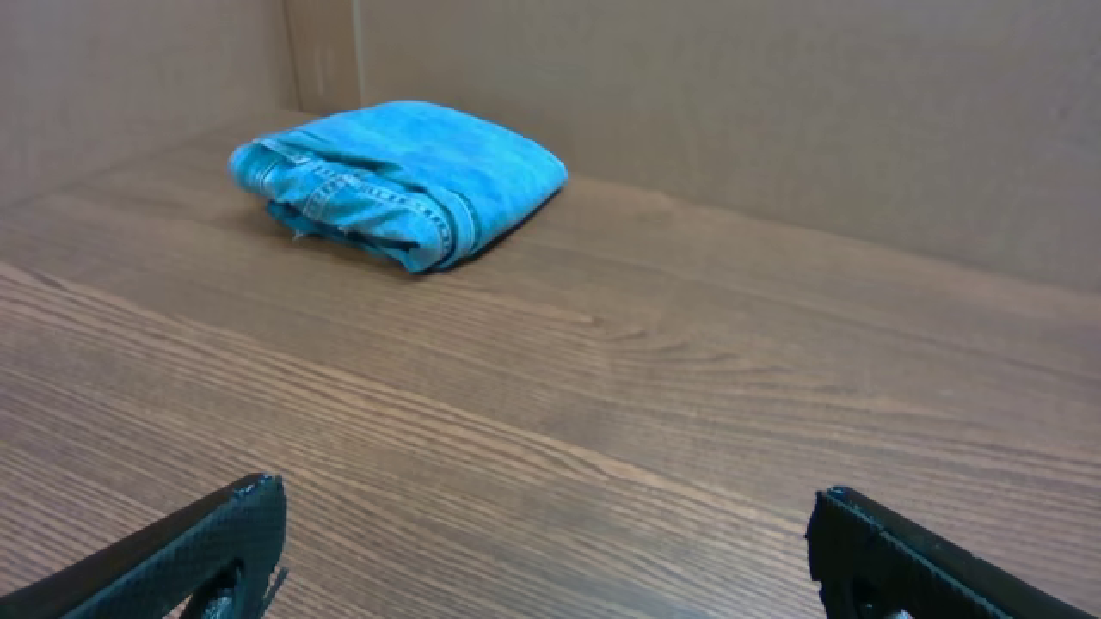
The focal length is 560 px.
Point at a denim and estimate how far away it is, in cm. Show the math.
Location: (399, 177)
Edge pixels: (268, 135), (520, 219)
Size in pixels = √((520 − 268)² + (219 − 135)²) = 266 px
Real size ≈ 21.1 cm
Distance from the camera = focal length × real size ÷ size in pixels = 560 × 21.1 ÷ 266 = 44.4 cm
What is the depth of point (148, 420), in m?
0.29
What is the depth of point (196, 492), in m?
0.26
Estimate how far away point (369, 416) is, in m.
0.31
